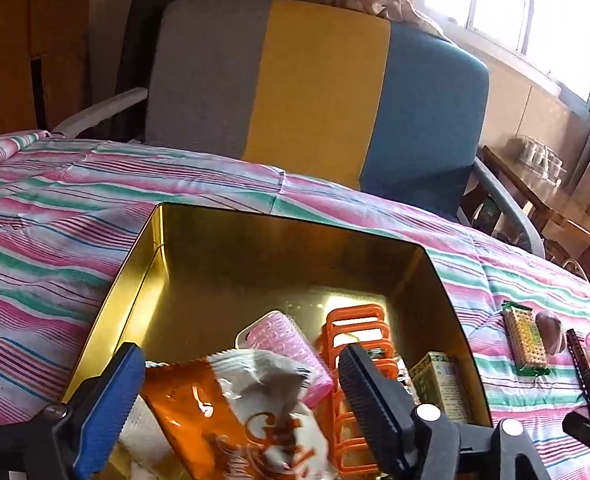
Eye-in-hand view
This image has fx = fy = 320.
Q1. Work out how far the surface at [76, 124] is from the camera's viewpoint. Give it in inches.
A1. The surface at [76, 124] sits 24.8 in from the camera.

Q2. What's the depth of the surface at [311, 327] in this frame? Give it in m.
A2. Looking through the camera, the surface at [311, 327] is about 0.270 m away.

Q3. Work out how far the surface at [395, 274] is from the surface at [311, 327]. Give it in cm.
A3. The surface at [311, 327] lies at a distance from the surface at [395, 274] of about 12.3 cm.

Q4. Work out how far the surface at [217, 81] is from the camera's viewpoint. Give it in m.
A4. Measured from the camera, the surface at [217, 81] is 0.910 m away.

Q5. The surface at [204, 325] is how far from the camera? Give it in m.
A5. The estimated depth of the surface at [204, 325] from the camera is 0.247 m.

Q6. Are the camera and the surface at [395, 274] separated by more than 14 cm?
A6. Yes

